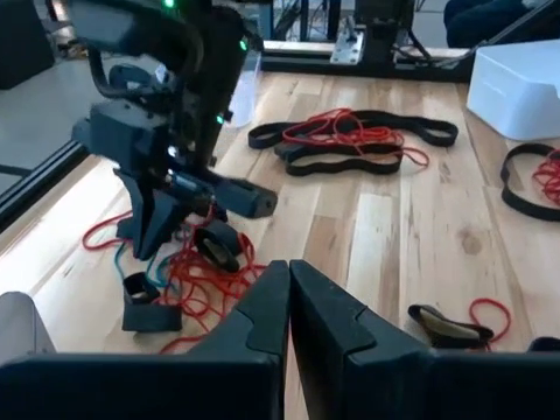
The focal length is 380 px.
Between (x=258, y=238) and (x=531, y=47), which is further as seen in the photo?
(x=531, y=47)

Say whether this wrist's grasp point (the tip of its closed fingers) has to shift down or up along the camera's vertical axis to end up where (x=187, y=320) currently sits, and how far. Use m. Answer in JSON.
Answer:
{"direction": "down", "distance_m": 0.070}

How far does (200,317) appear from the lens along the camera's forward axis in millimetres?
305

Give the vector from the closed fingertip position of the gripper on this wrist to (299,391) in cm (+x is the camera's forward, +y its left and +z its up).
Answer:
(15.2, -1.0, -10.6)

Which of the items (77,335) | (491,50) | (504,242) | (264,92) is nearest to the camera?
(77,335)

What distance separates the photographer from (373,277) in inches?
13.32

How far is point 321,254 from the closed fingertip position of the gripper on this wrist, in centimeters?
25.4

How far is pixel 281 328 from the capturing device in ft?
0.22

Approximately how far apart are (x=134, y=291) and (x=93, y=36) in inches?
7.68

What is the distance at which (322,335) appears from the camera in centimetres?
7.1

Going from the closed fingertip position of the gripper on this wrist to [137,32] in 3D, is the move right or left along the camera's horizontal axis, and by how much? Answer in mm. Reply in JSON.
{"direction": "left", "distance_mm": 85}

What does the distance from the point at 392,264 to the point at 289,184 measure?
153 millimetres

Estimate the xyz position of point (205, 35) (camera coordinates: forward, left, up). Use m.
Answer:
(0.251, 0.050, 0.117)

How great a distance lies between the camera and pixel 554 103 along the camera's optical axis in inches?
18.51

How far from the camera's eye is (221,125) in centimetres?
29.3

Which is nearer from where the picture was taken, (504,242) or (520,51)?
(504,242)

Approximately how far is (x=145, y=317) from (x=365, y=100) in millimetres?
484

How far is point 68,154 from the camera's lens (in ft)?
1.57

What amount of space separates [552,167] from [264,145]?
33.9 centimetres

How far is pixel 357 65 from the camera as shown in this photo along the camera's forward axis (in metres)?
0.68

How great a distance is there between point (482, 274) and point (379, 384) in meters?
0.34

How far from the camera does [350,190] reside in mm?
435

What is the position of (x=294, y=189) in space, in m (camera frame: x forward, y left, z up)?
(0.439, -0.016, 0.023)

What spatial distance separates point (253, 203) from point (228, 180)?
2.9 centimetres

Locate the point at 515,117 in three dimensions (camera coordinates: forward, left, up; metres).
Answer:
(0.495, -0.297, 0.117)

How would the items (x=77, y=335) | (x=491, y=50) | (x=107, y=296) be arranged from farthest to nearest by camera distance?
(x=491, y=50) → (x=107, y=296) → (x=77, y=335)
